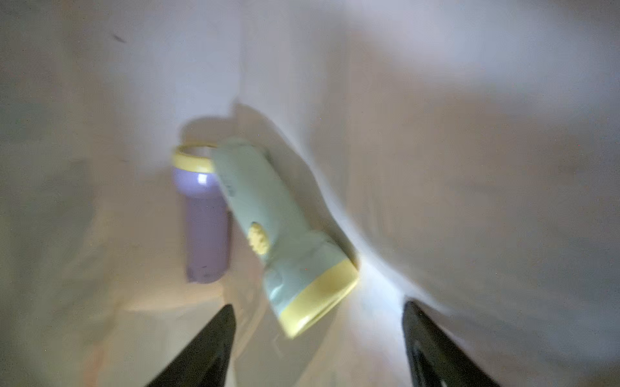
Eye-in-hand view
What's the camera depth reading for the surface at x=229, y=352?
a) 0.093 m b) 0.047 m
a
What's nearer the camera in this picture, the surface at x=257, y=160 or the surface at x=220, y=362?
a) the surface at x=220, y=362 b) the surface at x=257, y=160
a
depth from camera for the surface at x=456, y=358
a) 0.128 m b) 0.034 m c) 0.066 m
c
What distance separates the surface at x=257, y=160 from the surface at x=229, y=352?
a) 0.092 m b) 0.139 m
a
